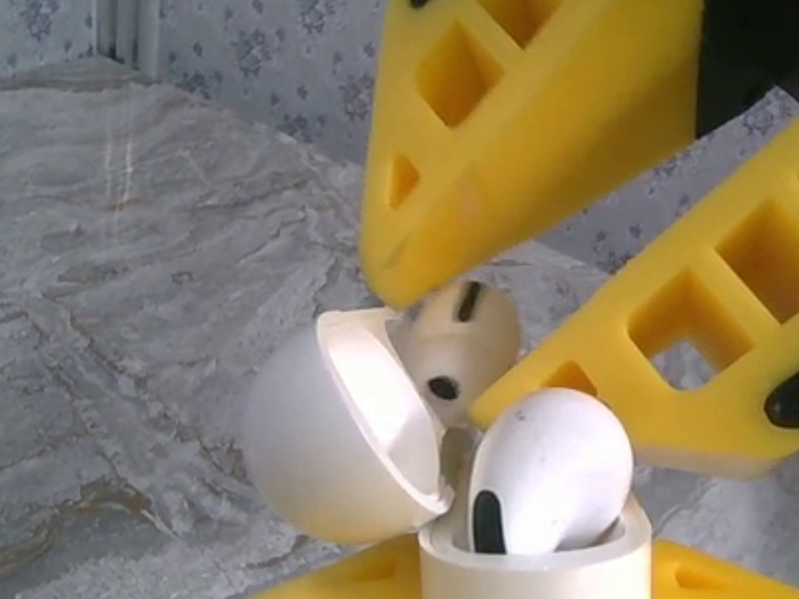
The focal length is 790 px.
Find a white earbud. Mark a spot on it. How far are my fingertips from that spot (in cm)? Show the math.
Where the fingertips would meet: pixel (527, 582), depth ~ 9.3 cm
White earbud: pixel (552, 470), depth ~ 6.8 cm
Forward = object depth - fingertip depth = 6.8 - 9.3 = -2.5 cm
Right of the fingertips ~ 0.2 cm
Down from the fingertips ~ -1.9 cm
Distance = sqrt(forward**2 + right**2 + down**2) = sqrt((-2.5)**2 + 0.2**2 + (-1.9)**2) = 3.1 cm
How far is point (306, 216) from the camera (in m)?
0.613
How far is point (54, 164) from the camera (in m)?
0.567
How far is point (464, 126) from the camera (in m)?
0.096
